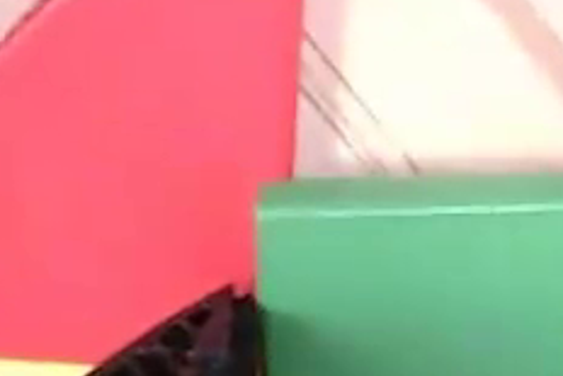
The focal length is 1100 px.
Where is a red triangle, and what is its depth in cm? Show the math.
Position in the image: (71, 197)
Opposite edges: (8, 41), (237, 285)
Size in the image = sqrt((237 - 8)^2 + (285 - 41)^2) = 335 px
Real size: about 3.8 cm
Distance from the camera = focal length * real size / size in the image = 1100 * 3.8 / 335 = 12.5 cm
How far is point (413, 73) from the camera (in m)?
0.127
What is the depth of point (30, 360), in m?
0.135
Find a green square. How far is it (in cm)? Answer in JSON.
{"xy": [428, 299], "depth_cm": 12.4}
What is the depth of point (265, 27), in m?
0.119
